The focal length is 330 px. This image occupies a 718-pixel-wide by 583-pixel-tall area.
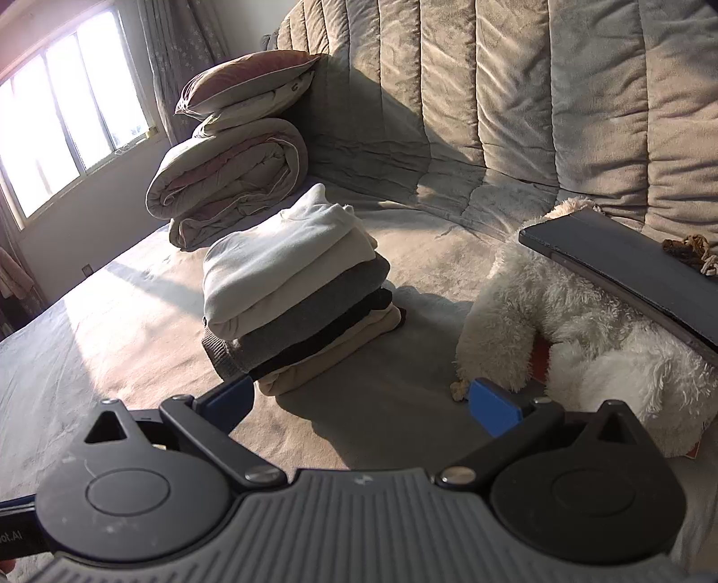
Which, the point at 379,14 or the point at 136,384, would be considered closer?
the point at 136,384

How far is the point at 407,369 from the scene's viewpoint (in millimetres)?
351

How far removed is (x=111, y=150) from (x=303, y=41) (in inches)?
75.57

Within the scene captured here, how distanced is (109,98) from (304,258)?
266.1 cm

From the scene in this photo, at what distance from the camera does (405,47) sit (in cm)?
51.2

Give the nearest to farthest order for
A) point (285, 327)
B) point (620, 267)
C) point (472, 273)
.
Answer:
point (620, 267)
point (285, 327)
point (472, 273)

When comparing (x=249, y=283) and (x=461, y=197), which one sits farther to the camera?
(x=461, y=197)

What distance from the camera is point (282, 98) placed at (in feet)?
2.827

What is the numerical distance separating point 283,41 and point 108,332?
1.134m

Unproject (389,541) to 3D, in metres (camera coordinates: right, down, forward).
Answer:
(0.004, 0.035, 0.039)

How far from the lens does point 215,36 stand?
5.339ft

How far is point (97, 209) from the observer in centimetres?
179.3

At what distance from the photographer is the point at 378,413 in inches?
12.51

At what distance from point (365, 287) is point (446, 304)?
0.126 meters

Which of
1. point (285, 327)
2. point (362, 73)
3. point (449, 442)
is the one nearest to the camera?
point (449, 442)

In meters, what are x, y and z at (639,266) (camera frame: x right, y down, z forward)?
(0.239, -0.027, 0.211)

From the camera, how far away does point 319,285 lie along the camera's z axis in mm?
313

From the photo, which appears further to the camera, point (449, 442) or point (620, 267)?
point (449, 442)

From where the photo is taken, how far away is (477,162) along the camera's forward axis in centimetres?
50.2

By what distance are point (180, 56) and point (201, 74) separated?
52.79 inches

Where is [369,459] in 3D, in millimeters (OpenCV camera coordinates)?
(7, 147, 279)

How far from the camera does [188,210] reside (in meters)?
0.855

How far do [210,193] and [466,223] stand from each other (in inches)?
28.77
